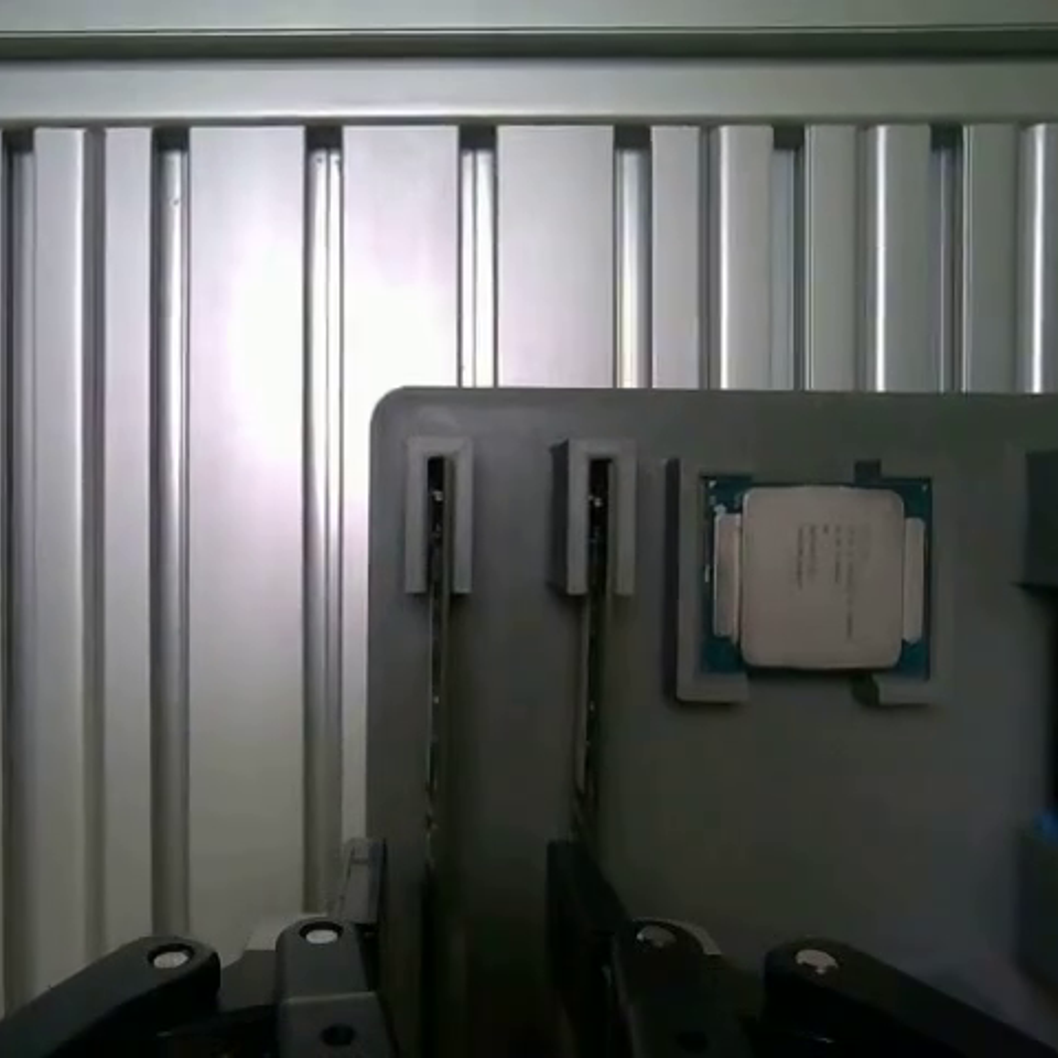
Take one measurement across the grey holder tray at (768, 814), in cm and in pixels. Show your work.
Actual size ≈ 17.0 cm
Opposite edges: (369, 721), (1056, 723)
Size in the image = √((1056 - 369)² + (723 - 721)²) = 687 px
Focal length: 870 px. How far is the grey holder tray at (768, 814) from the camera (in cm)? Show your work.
Distance = focal length · actual size / size in the image = 870 · 17.0 / 687 = 21.5 cm
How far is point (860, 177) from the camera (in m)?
0.222
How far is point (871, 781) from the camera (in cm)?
21.3
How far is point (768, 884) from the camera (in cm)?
21.3
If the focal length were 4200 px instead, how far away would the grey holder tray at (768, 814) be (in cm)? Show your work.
Distance = focal length · actual size / size in the image = 4200 · 17.0 / 687 = 103.9 cm
